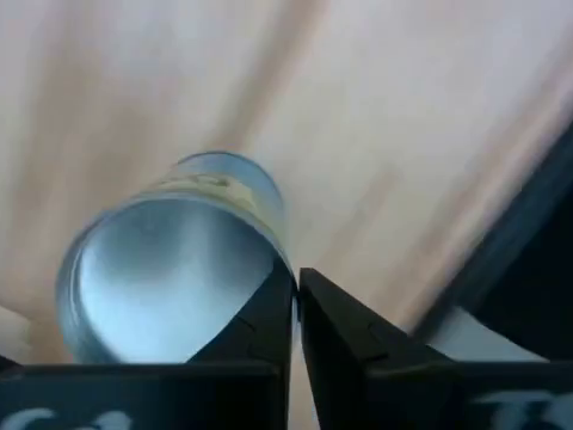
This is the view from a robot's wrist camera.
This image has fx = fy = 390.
Q1. What is the range offset of the point at (23, 251) behind the point at (140, 319)?
A1. 6.9 cm

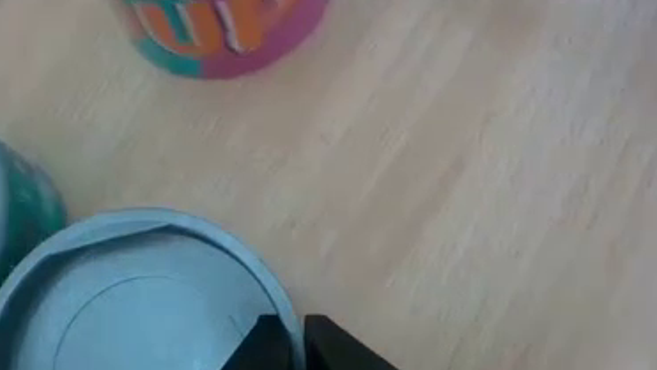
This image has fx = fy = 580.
Q2. What is the range offset of the point at (301, 89) behind the point at (4, 160)?
A2. 3.6 cm

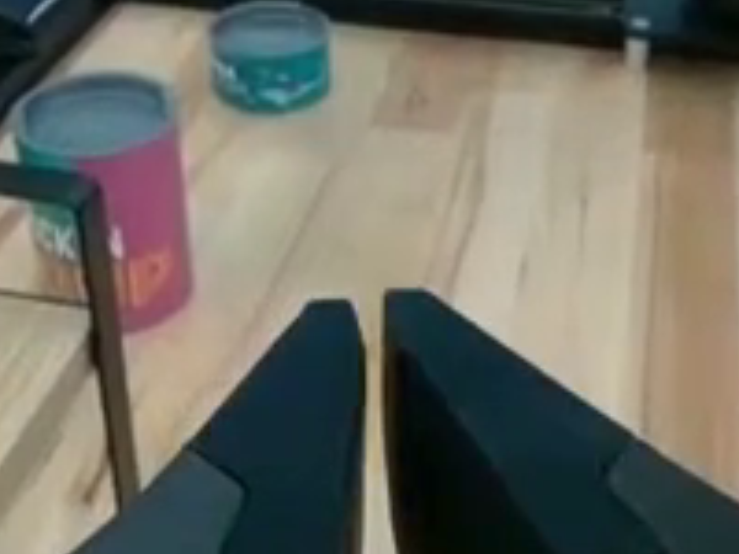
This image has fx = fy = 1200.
Q3. What is the range offset of the point at (341, 64) behind the point at (64, 352)?
A3. 40.9 cm

